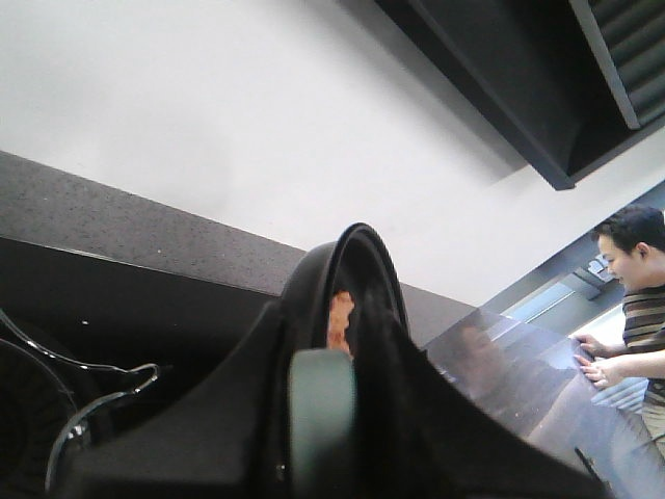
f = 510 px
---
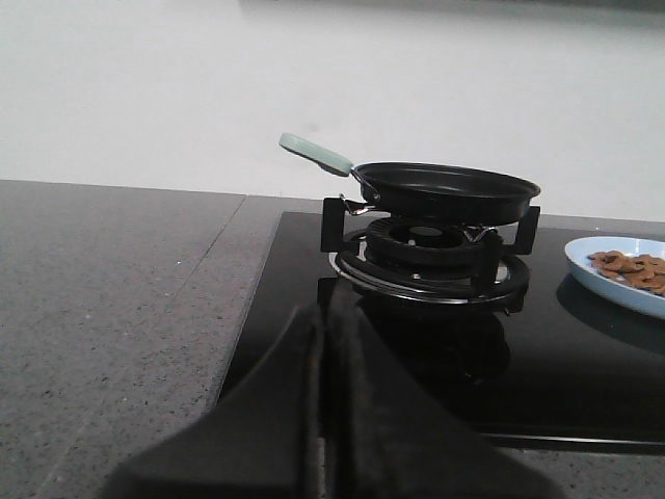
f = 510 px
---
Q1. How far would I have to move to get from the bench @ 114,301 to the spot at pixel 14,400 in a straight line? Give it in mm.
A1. approximately 123 millimeters

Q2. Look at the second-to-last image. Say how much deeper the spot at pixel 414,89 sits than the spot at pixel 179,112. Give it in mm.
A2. approximately 84 millimeters

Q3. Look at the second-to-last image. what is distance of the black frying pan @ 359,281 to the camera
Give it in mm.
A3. approximately 245 millimeters

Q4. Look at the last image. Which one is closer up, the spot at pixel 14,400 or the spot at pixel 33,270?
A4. the spot at pixel 14,400

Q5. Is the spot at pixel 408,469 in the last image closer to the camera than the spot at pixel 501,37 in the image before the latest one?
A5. yes

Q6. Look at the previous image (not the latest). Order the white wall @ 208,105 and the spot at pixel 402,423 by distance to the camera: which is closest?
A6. the spot at pixel 402,423

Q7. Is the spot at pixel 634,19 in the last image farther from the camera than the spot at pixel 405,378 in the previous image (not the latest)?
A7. yes

